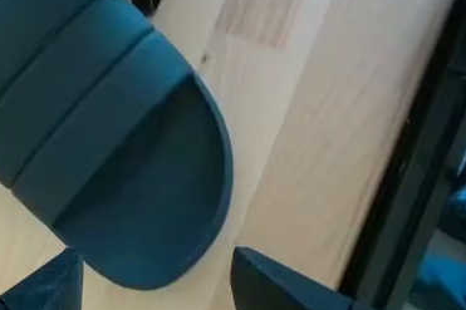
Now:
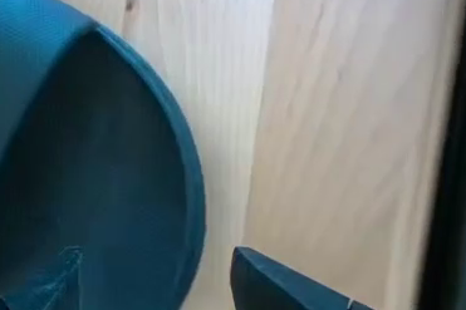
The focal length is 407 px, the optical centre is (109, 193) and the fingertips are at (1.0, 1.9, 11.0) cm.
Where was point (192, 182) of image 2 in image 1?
[226, 190]
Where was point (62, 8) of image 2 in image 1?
[179, 57]
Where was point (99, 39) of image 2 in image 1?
[193, 83]
